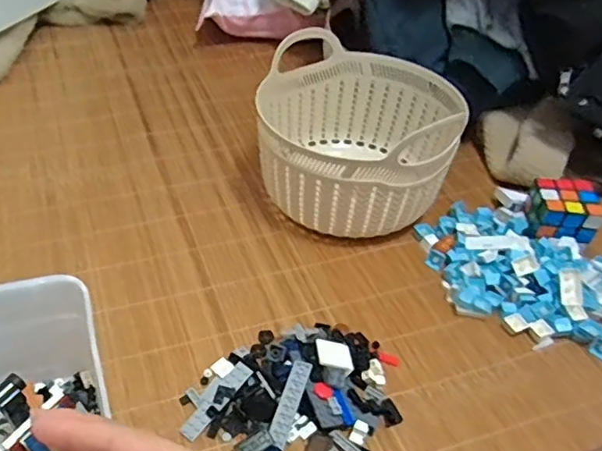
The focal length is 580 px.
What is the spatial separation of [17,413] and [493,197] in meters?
0.588

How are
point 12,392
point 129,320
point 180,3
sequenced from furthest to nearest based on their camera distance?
point 180,3 > point 129,320 > point 12,392

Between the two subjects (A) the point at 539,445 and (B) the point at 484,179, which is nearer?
(A) the point at 539,445

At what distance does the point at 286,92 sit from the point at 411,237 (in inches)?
9.27

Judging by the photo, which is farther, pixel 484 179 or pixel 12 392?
pixel 484 179

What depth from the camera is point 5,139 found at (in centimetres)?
75.2

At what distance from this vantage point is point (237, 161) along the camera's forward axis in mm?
756

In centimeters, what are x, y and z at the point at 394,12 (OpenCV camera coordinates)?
(11.7, -27.4, 78.3)

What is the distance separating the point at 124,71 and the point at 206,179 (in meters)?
0.307

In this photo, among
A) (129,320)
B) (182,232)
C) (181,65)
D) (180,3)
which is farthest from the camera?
(180,3)

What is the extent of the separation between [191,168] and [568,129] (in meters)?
0.472

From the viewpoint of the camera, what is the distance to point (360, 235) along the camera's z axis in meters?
0.641

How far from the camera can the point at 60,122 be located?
78.5cm

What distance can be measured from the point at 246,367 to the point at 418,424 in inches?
6.13

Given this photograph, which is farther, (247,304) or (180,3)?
(180,3)

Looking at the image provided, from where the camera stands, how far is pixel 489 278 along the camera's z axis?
617 mm

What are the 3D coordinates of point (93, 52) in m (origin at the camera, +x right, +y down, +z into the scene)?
(-0.341, -0.279, 0.936)

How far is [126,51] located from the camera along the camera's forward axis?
951 millimetres

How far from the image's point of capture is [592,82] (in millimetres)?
755

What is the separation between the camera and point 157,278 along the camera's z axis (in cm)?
59.2

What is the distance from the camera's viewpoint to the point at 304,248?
0.649 meters

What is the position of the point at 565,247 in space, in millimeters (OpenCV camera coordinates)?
(278, 26, 641)

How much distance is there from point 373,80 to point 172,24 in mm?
452
